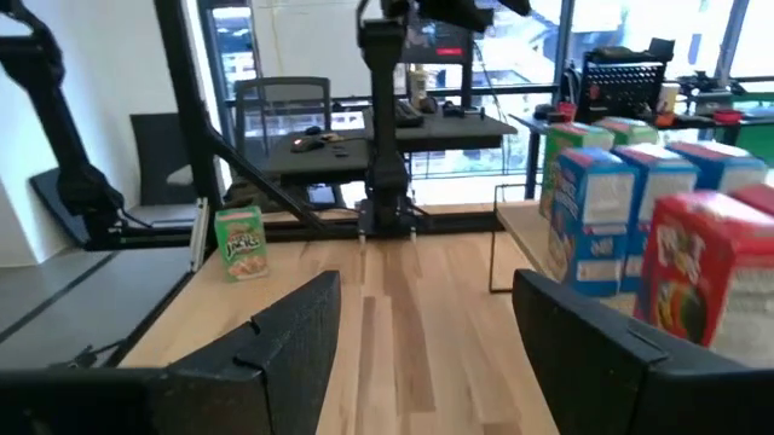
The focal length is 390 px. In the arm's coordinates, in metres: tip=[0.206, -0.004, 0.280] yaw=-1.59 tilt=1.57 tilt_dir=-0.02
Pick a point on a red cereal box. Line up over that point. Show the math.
Red cereal box: pixel (705, 296)
Where the gripper would land: below the image
Error right in the image ≈ 0.156 m
Error up in the image ≈ 0.086 m
Image right, in the arm's axes = (cos(yaw), sin(yaw)) = (cos(-1.59), sin(-1.59)) = (-0.019, -1.000)
Image up, in the arm's axes = (-sin(yaw), cos(yaw)) = (1.000, -0.019)
Move = error right × image right + error up × image up = 0.156 × (-0.019, -1.000) + 0.086 × (1.000, -0.019) = (0.083, -0.158) m
Goal = tip + move = (0.206, -0.004) + (0.083, -0.158) = (0.289, -0.162) m
Distance to move = √(0.083² + (-0.158)²) = 0.178 m
Already lined up (within 0.02 m)? 0.178 ≥ 0.02, so no
